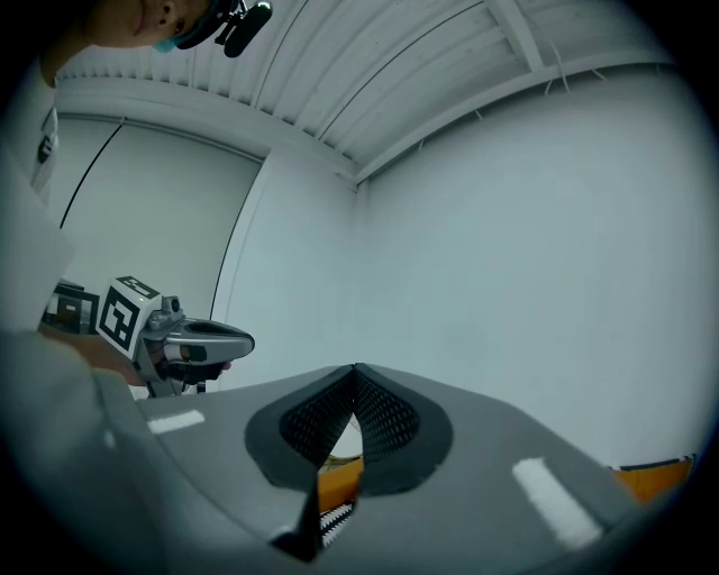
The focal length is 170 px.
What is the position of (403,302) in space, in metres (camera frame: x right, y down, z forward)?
(0.300, 0.119, 1.100)

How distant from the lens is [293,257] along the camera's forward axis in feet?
4.266

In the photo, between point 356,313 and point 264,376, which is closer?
point 264,376

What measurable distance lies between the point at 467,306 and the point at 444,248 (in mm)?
370

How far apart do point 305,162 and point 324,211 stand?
0.558m

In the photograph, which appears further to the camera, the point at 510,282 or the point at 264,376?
the point at 264,376

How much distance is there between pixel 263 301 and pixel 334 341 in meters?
0.675

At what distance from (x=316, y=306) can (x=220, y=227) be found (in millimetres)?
1048

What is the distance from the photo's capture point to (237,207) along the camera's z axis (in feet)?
4.011

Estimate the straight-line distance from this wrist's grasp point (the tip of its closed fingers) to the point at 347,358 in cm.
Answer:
138.4

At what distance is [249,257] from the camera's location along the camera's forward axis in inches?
43.53

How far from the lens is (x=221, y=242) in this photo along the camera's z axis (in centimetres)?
114.4

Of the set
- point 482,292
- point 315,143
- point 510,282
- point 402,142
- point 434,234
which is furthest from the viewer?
point 315,143

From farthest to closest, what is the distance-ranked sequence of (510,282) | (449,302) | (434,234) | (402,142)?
(402,142), (434,234), (449,302), (510,282)

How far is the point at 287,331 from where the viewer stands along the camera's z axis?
3.960 ft

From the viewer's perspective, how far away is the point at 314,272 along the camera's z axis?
4.553 feet

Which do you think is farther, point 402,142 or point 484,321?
point 402,142

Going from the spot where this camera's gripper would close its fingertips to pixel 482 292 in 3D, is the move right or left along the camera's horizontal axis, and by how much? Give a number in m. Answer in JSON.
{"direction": "right", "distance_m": 0.625}

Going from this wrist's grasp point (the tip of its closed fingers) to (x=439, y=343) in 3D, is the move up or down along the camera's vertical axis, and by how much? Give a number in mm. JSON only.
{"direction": "down", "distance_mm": 268}

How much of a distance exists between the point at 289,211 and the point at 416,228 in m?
1.027

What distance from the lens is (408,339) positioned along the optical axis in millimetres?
1011

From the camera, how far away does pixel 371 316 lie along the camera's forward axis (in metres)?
1.291

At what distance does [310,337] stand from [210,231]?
1.201 m

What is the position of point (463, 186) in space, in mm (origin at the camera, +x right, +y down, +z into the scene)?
(669, -626, 897)

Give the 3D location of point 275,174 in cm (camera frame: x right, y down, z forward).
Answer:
(-71.6, -95.4, 123.3)

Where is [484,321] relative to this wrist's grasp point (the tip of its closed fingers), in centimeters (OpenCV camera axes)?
(61.7, 12.6, 59.7)

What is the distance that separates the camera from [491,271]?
71.9cm
